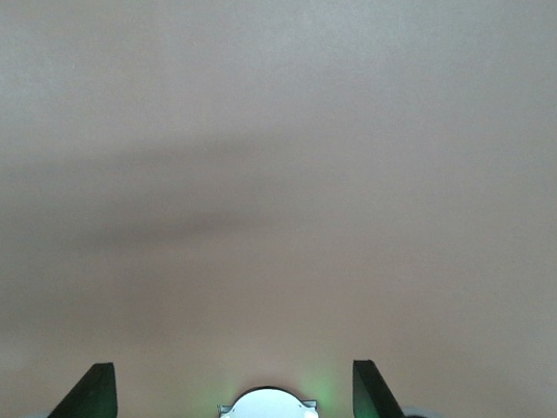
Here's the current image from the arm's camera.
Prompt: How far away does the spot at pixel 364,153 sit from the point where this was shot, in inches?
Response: 24.1 in

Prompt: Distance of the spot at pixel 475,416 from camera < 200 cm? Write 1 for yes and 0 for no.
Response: 1

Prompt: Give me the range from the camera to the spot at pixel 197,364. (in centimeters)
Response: 73.1 cm

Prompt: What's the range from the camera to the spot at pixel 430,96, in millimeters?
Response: 589 mm

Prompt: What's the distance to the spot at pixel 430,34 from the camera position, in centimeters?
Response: 56.4 cm

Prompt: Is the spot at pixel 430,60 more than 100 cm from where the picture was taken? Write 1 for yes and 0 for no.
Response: 0

